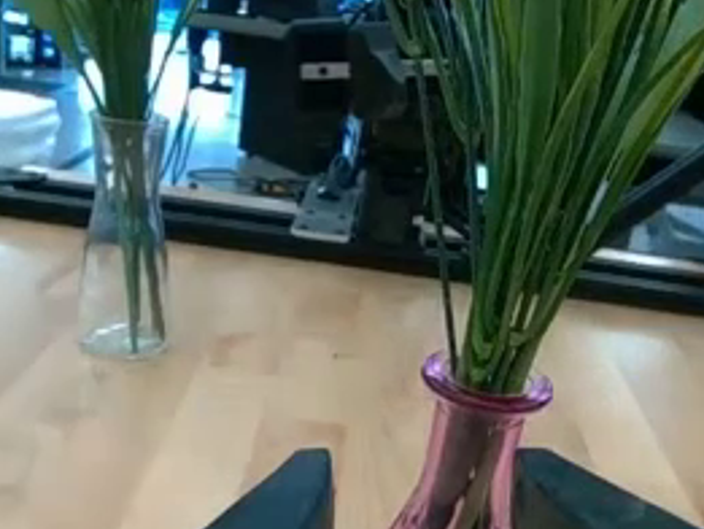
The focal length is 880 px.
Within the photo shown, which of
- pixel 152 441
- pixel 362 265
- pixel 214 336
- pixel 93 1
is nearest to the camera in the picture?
pixel 152 441

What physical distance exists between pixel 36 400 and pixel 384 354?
9.20 inches

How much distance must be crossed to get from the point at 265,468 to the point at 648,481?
0.21m

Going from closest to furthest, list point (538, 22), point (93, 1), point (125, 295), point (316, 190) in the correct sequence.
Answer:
point (538, 22) → point (93, 1) → point (125, 295) → point (316, 190)

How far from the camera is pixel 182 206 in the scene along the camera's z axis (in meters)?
0.84

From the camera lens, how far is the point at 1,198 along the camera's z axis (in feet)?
2.57

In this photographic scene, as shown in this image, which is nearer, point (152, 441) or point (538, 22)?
point (538, 22)

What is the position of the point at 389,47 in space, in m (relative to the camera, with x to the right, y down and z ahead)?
(0.023, -0.134, 0.563)

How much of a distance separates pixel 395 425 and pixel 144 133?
0.22 metres

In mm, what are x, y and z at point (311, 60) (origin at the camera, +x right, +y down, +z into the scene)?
(-27, -131, 586)

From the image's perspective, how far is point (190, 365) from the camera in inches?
21.46

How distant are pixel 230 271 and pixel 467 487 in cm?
50.8

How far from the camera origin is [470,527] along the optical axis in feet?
0.77

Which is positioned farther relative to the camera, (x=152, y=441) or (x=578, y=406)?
(x=578, y=406)

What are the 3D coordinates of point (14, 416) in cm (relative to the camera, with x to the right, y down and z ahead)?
(-18.1, 8.2, 46.0)

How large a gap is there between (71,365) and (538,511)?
46.8 centimetres

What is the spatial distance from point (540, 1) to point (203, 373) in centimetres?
40.4

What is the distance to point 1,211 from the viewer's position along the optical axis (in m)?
0.79

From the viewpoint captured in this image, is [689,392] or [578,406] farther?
[689,392]

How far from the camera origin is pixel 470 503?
0.23 metres

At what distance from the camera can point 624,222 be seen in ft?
2.48

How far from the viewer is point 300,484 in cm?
9.3

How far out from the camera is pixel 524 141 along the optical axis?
0.19 m
